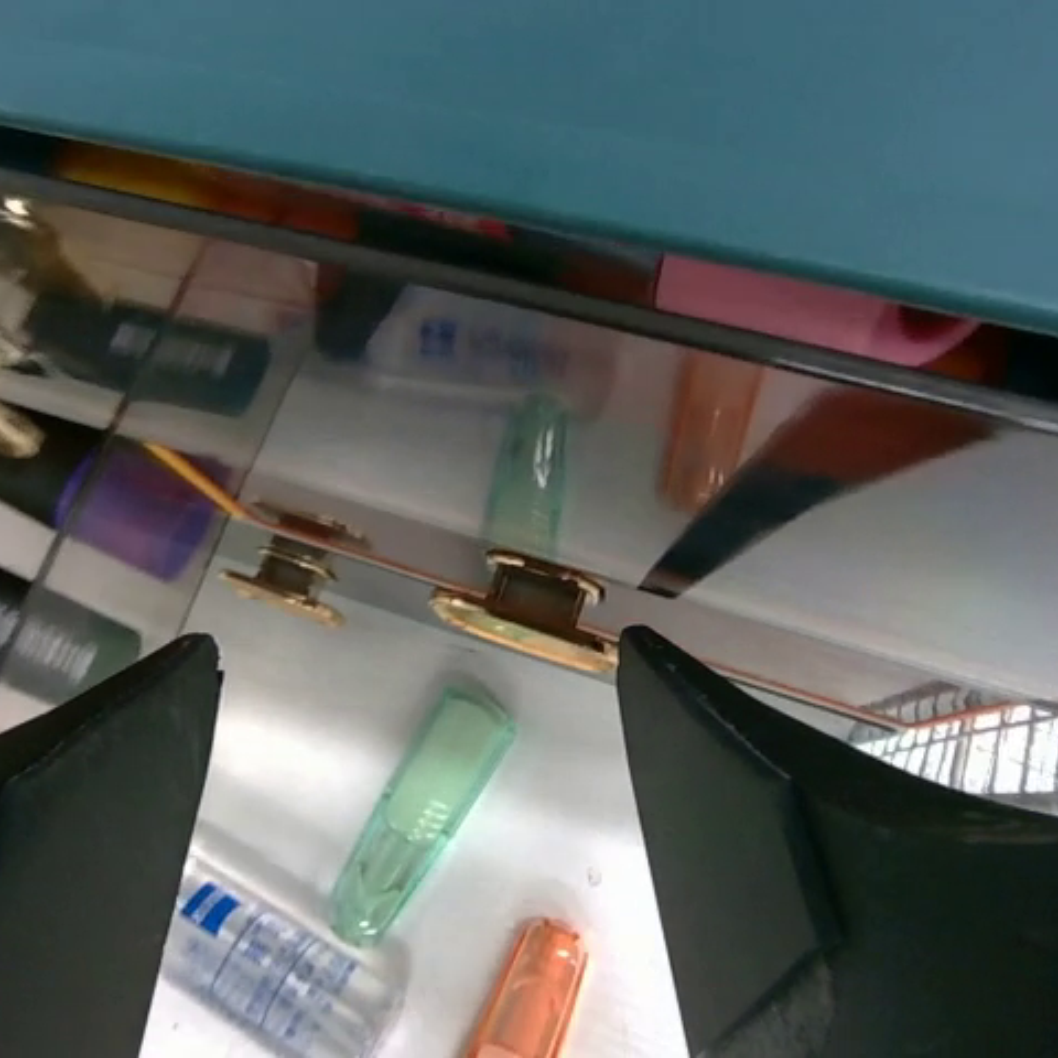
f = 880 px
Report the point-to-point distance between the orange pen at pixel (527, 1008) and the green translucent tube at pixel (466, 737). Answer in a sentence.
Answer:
The distance of the orange pen at pixel (527, 1008) from the green translucent tube at pixel (466, 737) is about 7.8 centimetres.
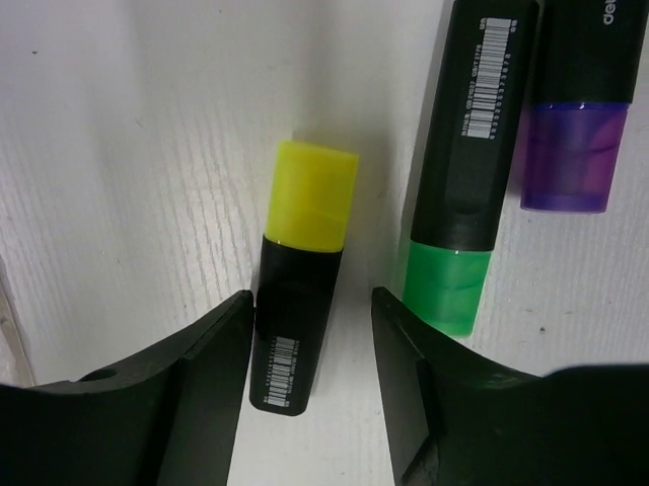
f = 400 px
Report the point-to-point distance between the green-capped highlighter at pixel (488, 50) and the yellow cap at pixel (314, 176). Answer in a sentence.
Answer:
The distance of the green-capped highlighter at pixel (488, 50) from the yellow cap at pixel (314, 176) is about 6.0 centimetres.
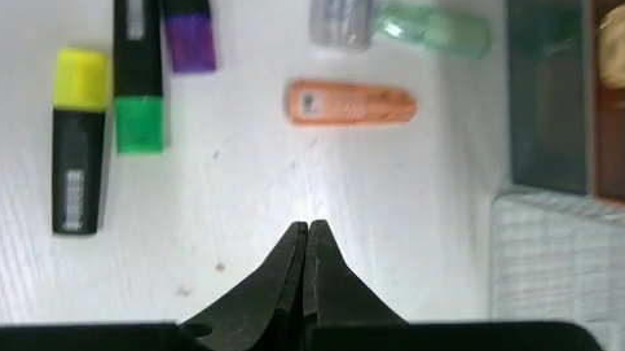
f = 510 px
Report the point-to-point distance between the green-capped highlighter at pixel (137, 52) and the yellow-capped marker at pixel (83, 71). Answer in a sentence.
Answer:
The distance of the green-capped highlighter at pixel (137, 52) from the yellow-capped marker at pixel (83, 71) is about 3.1 centimetres.
